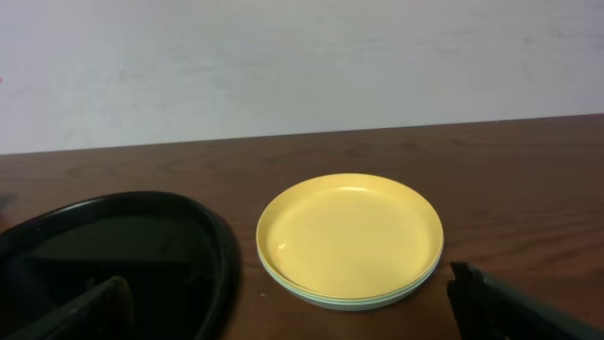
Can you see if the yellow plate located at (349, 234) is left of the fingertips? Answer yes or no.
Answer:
No
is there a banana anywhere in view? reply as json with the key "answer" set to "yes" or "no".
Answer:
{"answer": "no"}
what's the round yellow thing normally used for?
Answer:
it's normally used for serving or holding food.
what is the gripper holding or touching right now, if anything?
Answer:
it doesn't seem to be holding or touching anything.
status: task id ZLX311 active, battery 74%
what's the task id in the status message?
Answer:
ZLX311
